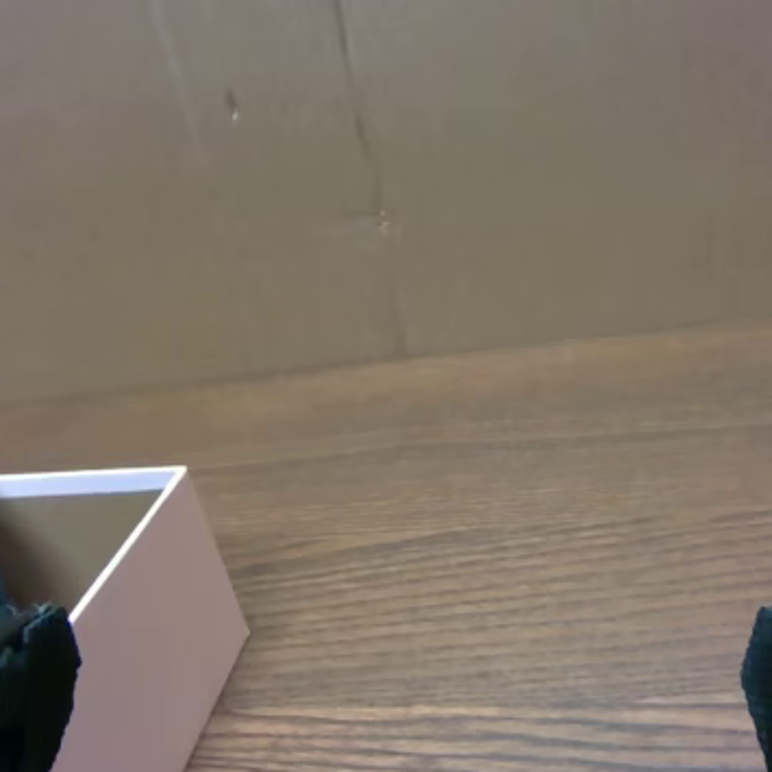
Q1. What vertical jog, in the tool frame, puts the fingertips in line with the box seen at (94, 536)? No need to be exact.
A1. Go 14 cm down.

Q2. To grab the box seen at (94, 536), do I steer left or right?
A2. Easy: left.

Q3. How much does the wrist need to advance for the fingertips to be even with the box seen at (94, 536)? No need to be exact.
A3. Around 21 cm forward.

